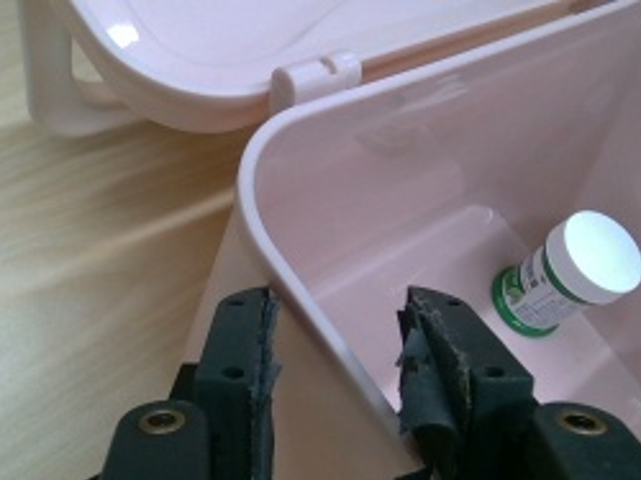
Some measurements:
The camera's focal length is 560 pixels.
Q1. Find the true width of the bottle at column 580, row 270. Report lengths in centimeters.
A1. 3.2 centimeters

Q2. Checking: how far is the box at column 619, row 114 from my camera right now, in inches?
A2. 9.3 inches

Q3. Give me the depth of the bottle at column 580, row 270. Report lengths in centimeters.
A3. 22.8 centimeters

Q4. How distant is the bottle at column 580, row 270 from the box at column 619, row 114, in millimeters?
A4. 72 millimeters

